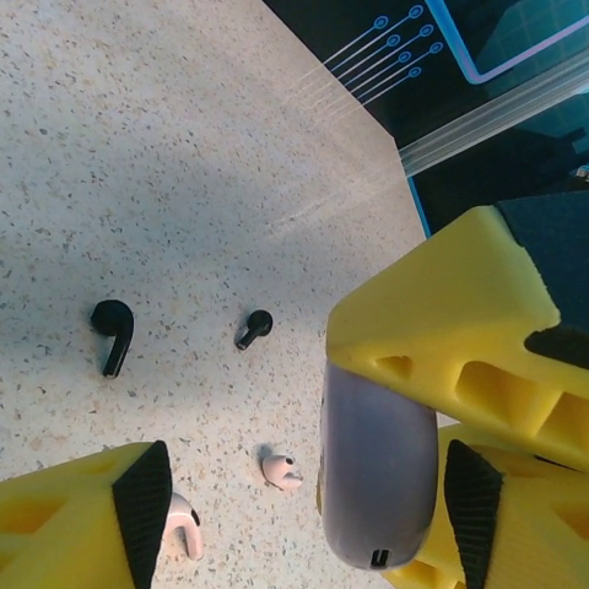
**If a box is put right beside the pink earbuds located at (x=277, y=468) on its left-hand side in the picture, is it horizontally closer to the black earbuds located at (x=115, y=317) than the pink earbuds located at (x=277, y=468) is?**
yes

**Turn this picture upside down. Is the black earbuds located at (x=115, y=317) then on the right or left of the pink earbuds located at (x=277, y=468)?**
right

